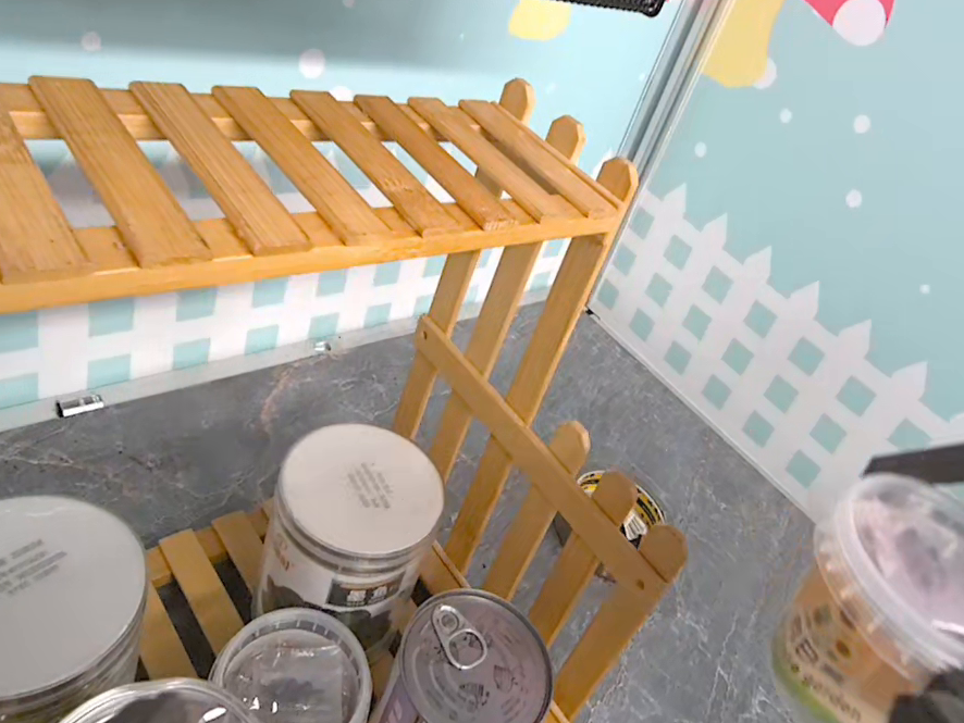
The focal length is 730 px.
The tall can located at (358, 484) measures 7.4 cm across.
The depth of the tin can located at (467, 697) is 32.6 cm.
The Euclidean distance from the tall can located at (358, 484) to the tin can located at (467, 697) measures 10.9 cm.
